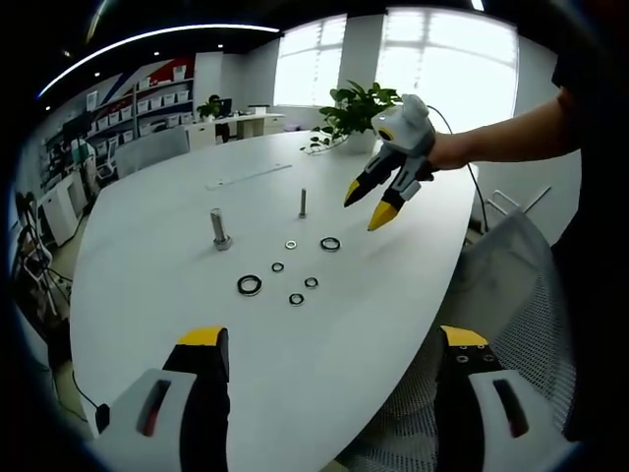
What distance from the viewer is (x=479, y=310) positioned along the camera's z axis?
9.25 inches

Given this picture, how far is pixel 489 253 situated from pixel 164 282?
1.797 feet

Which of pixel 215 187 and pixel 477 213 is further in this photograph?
pixel 477 213

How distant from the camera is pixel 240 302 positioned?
0.784 ft

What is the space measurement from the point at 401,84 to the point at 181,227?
2.899m

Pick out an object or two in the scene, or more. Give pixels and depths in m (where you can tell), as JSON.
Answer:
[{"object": "table", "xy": [138, 284]}, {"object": "large bolt", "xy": [220, 228], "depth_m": 0.294}]

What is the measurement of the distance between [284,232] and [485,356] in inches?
13.51

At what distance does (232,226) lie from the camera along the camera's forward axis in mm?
367

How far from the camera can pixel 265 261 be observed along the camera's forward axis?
0.304 meters

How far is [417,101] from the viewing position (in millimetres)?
203

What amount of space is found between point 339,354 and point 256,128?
10.530 ft

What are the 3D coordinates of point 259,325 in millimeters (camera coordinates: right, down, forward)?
(-76, 98, 217)

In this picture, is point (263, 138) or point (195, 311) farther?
point (263, 138)

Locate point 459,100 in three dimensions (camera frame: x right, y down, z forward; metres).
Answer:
(1.585, -1.662, 1.674)

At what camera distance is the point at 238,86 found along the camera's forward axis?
340.0 centimetres

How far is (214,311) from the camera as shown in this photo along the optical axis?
0.222m

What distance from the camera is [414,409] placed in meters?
0.142

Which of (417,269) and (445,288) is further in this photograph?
(417,269)
